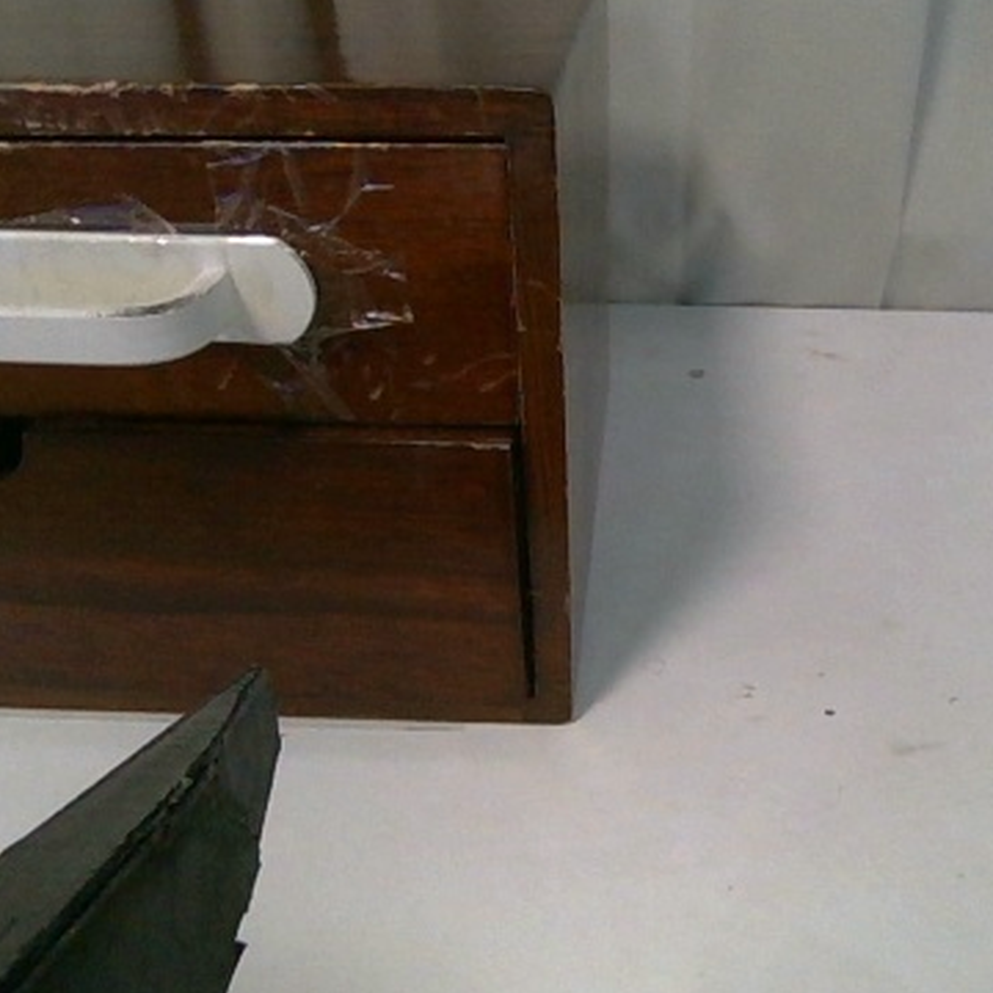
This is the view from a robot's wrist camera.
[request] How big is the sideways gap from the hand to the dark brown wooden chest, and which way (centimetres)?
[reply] 8.7 left
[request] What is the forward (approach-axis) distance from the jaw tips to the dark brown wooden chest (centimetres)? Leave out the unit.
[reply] 19.2
